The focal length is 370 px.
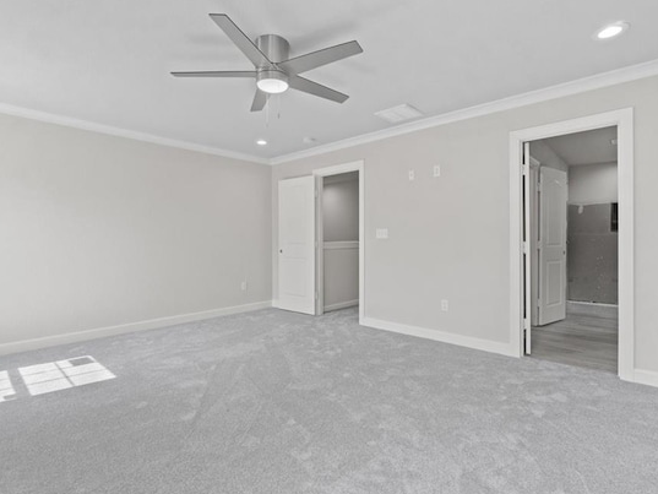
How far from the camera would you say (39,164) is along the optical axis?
3.86m

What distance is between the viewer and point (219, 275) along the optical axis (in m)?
5.44

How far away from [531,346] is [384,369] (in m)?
1.75

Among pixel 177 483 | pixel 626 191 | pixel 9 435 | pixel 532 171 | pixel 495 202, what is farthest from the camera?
pixel 532 171

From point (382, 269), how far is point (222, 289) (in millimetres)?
2408

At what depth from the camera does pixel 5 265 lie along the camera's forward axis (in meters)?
3.67

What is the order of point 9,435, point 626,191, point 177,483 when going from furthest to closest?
point 626,191 → point 9,435 → point 177,483

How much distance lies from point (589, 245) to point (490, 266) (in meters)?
4.28

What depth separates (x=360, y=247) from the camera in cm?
485

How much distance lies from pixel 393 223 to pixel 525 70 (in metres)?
2.09

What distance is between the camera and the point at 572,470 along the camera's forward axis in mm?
1805

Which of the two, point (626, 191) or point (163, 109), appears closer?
point (626, 191)

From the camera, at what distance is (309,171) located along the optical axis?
5551mm

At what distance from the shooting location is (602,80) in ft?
9.85

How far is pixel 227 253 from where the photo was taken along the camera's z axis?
5529 mm

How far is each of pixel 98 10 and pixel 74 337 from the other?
3.39 meters

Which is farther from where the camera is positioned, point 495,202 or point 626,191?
point 495,202

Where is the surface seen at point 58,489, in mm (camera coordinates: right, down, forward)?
(-1206, 1080, 1678)

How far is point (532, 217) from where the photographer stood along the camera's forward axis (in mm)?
4476

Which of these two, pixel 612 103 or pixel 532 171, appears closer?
pixel 612 103

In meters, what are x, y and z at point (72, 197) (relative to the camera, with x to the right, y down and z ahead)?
(-2.80, -0.54, 4.07)

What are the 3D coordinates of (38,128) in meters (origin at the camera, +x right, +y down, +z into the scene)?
(-3.00, -1.23, 3.85)

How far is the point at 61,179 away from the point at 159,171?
1083 mm
